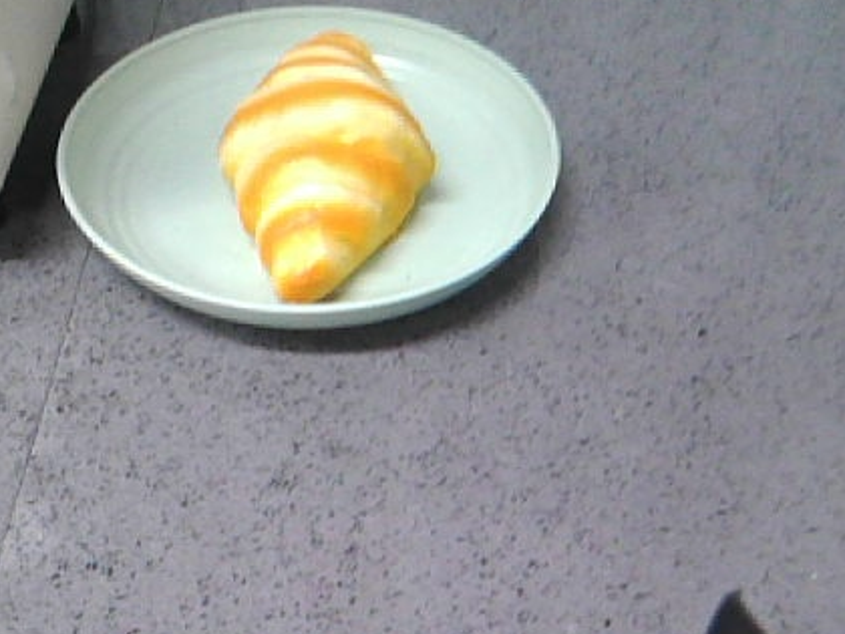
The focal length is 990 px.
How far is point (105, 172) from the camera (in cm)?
39.8
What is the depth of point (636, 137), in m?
0.44
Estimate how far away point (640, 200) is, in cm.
41.7
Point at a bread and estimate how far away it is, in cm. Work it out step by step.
Position in the image: (324, 151)
Edges: (239, 218), (407, 107)
Apparent size = √((407 − 239)² + (218 − 107)²) = 201 px
Physical size ≈ 7.6 cm
Distance from the camera = focal length × physical size ÷ apparent size = 990 × 7.6 ÷ 201 = 37.4 cm
